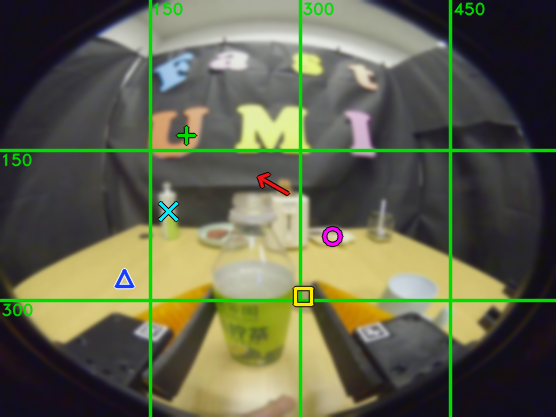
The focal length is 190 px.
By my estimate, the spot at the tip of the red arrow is 805 millimeters from the camera.
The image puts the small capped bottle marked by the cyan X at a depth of 548 millimeters.
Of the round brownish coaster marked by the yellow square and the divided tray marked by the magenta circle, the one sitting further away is the divided tray.
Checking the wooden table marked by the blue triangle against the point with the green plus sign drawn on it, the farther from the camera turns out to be the point with the green plus sign drawn on it.
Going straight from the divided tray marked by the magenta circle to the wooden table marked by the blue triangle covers 627 millimeters.
